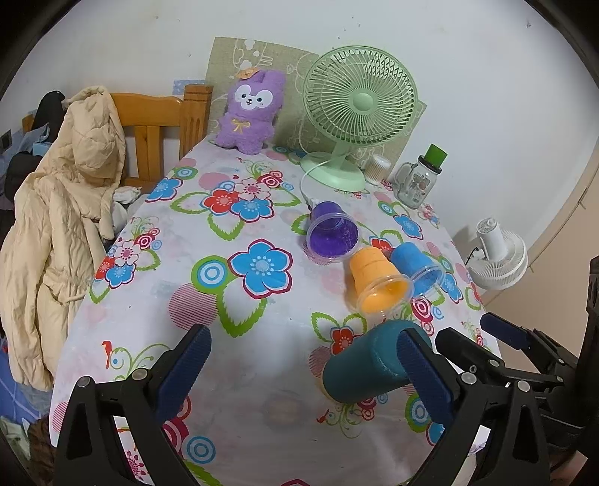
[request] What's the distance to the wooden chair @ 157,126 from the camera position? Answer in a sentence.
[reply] The wooden chair @ 157,126 lies at roughly 0.472 m from the camera.
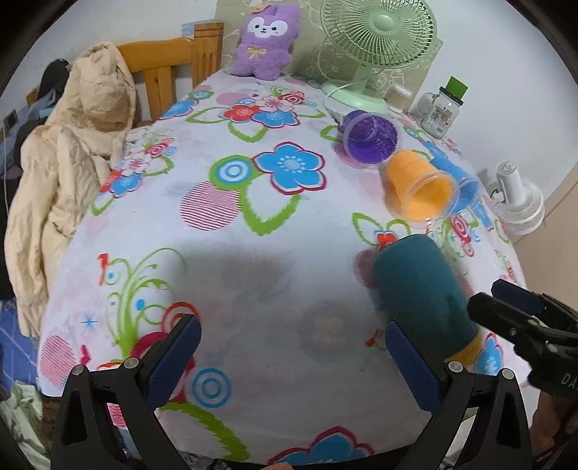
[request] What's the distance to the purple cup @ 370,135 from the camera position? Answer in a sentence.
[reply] The purple cup @ 370,135 lies at roughly 0.294 m from the camera.
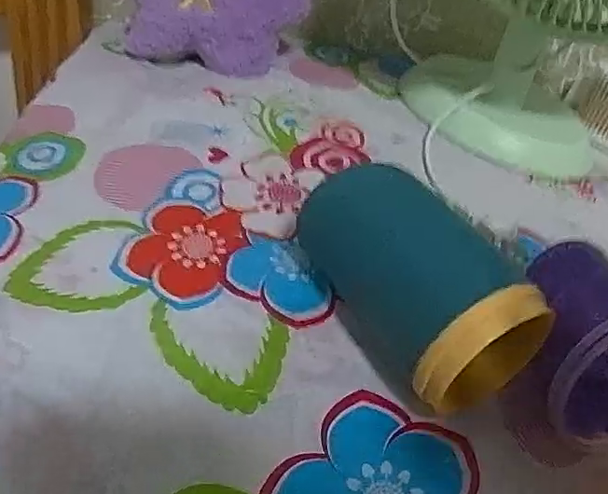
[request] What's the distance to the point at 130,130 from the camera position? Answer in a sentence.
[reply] The point at 130,130 lies at roughly 0.349 m from the camera.
